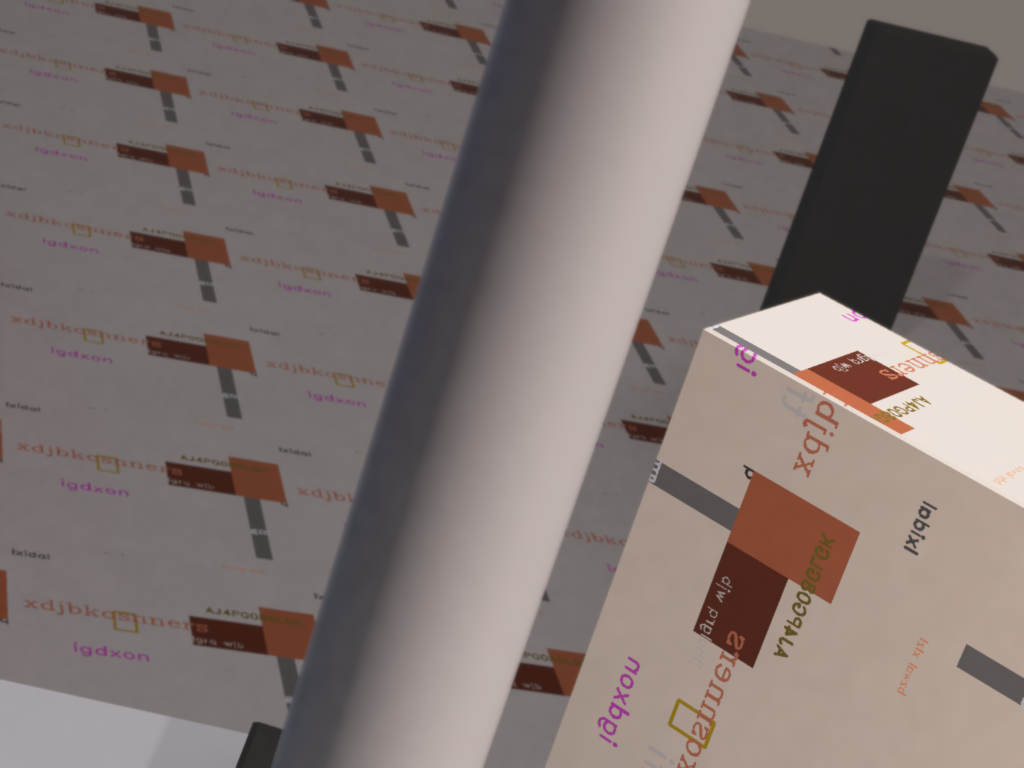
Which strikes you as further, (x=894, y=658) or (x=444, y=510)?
(x=894, y=658)

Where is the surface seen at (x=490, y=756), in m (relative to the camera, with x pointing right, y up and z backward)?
(-0.021, -0.365, -2.350)

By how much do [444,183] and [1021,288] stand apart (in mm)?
1074

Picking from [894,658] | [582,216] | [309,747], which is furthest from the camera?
[894,658]

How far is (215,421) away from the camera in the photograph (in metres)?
2.82

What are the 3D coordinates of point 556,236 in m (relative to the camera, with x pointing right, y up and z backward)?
(0.003, 0.011, -0.184)

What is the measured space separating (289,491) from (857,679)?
214.8 cm

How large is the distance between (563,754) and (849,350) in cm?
13.6

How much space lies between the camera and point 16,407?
2.70 meters

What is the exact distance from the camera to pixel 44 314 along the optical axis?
2.94m

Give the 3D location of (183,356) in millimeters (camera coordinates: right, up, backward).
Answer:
(-404, 34, -2947)

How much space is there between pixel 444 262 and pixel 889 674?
0.42 metres

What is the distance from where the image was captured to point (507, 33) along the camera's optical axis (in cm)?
18.3

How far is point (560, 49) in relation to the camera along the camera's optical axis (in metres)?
0.18

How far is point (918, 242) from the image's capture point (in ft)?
11.67

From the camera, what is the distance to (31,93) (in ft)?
11.81

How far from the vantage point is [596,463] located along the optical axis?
302.1 cm

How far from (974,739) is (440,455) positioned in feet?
1.35

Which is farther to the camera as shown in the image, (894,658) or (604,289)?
(894,658)

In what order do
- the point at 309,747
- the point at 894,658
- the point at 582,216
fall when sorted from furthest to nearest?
the point at 894,658, the point at 309,747, the point at 582,216

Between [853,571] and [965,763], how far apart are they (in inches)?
2.10

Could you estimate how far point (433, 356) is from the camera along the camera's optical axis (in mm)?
191

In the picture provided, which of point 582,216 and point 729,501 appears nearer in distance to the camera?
point 582,216
